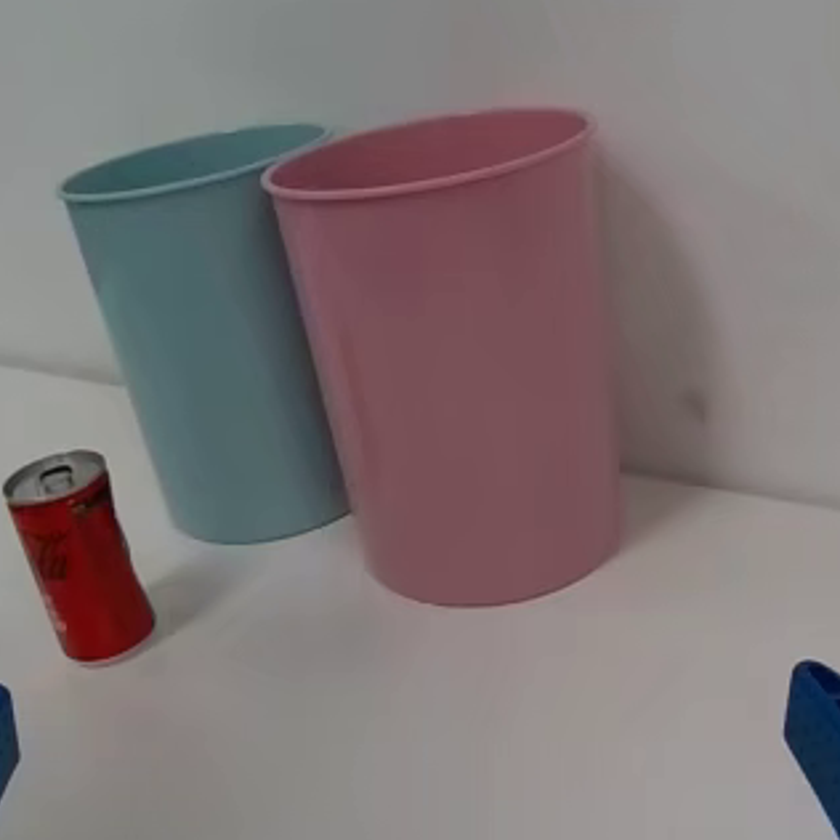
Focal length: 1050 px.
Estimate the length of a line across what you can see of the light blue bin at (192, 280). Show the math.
Physical size ≈ 26.2 cm
Edge pixels: (192, 138), (215, 542)
Size in the image = sqrt((215 - 192)^2 + (542 - 138)^2) = 405 px
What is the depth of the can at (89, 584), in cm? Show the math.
Physical size ≈ 10.8 cm
Edge pixels: (48, 459), (113, 655)
Size in the image = sqrt((113 - 48)^2 + (655 - 459)^2) = 206 px
Depth = focal length * physical size / size in the image = 1050 * 10.8 / 206 = 55.0 cm
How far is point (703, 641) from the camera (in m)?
0.481
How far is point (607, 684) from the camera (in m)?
0.465
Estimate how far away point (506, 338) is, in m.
0.475
